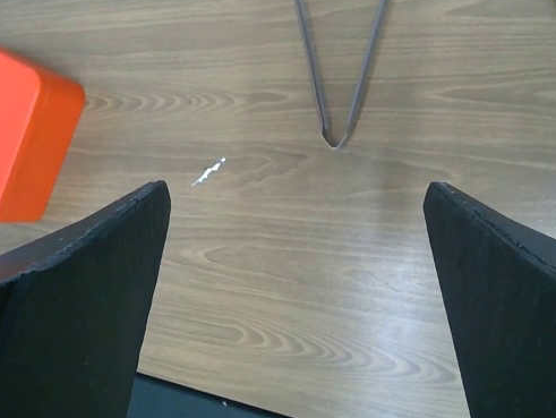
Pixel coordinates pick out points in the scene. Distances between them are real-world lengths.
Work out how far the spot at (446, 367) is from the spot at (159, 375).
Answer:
29.6cm
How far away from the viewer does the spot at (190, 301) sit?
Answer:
47.7cm
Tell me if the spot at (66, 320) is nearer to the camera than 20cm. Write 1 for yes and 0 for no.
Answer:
1
